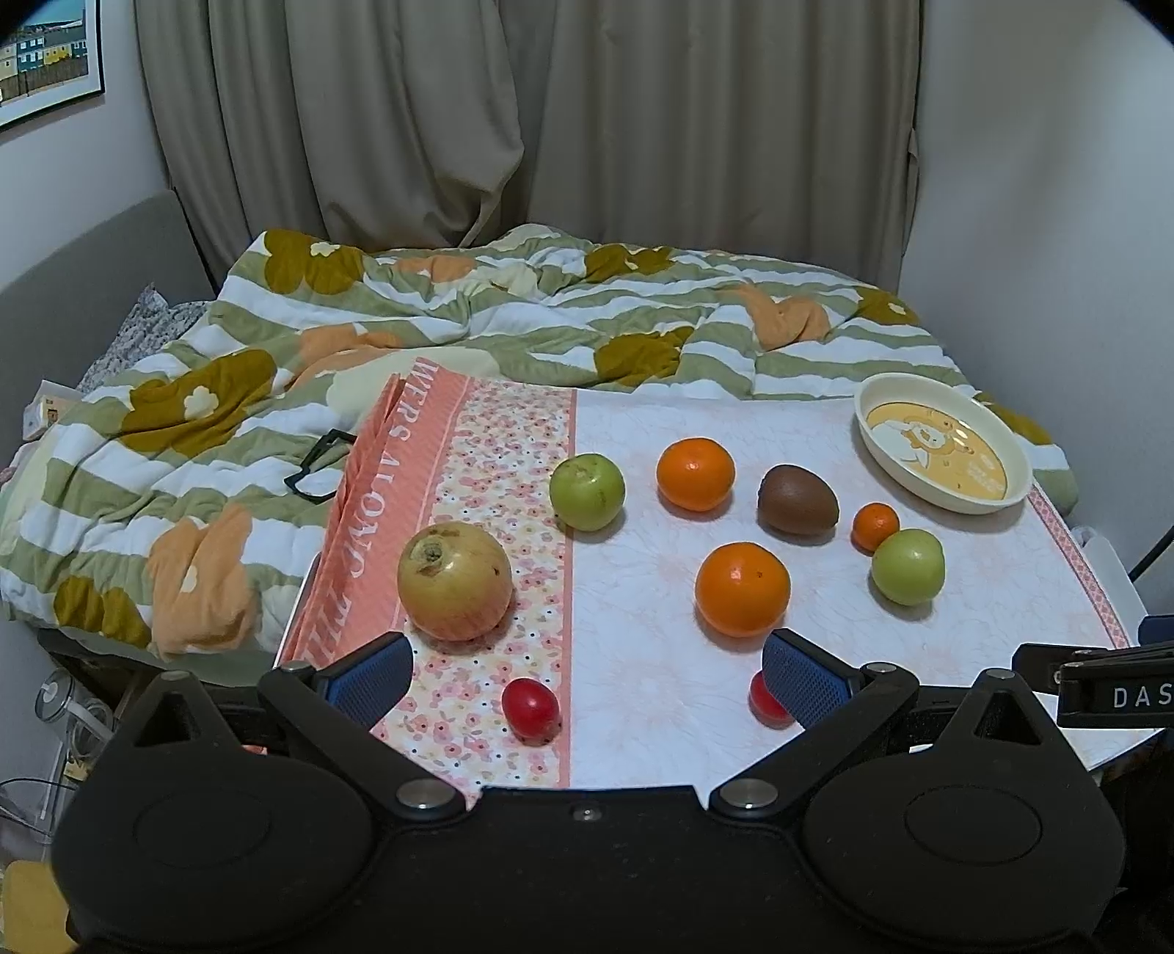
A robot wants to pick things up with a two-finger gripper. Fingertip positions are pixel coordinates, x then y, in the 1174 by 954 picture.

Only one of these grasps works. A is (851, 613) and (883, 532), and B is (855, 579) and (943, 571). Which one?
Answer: B

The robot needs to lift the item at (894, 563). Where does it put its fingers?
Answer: [[861, 549], [944, 608]]

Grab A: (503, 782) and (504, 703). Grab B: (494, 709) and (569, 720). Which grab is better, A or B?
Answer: B

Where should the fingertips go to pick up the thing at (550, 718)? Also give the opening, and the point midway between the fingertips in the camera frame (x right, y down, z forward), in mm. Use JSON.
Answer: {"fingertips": [[486, 724], [575, 704]], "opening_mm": 51, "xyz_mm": [-31, 112, 289]}

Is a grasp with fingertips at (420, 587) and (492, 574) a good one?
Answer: No

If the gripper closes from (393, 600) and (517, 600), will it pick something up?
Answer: Yes

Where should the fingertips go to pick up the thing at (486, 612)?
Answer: [[387, 610], [527, 567]]

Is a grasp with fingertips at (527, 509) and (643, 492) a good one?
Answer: Yes

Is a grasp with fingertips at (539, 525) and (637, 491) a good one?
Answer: Yes

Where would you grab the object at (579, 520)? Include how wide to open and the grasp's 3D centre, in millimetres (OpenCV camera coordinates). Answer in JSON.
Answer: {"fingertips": [[528, 517], [643, 492]], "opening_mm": 86, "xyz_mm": [0, -6, 389]}

